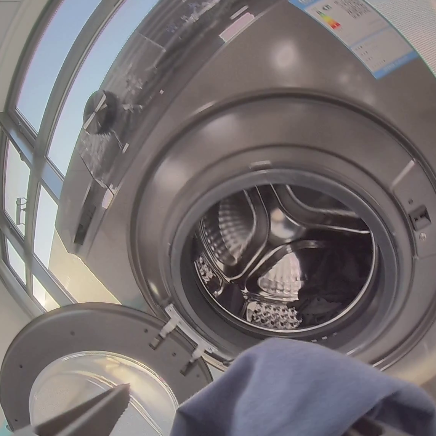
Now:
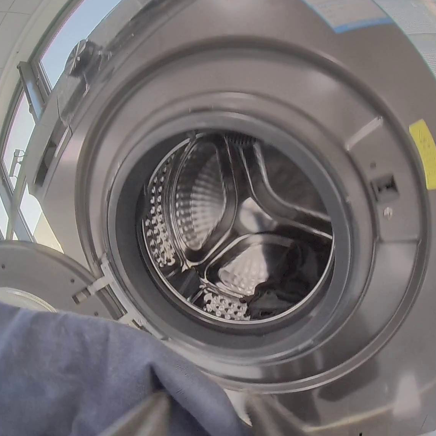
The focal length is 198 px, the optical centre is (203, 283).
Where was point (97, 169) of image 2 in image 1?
[150, 225]
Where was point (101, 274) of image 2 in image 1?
[168, 317]
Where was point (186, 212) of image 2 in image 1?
[216, 233]
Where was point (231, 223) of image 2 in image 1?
[265, 237]
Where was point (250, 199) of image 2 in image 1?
[278, 211]
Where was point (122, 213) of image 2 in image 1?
[182, 262]
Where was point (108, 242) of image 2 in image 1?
[171, 288]
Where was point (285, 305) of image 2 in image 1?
[336, 307]
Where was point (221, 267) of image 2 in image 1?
[260, 276]
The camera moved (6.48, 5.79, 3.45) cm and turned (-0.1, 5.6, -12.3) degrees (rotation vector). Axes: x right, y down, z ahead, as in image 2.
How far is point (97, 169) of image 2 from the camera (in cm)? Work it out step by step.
Match in image 1: (150, 225)
Lens distortion: too large to triangulate
Depth by eye ≈ 23.4 cm
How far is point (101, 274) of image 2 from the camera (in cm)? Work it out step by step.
Match in image 1: (168, 317)
Lens distortion: too large to triangulate
Depth by eye ≈ 33.7 cm
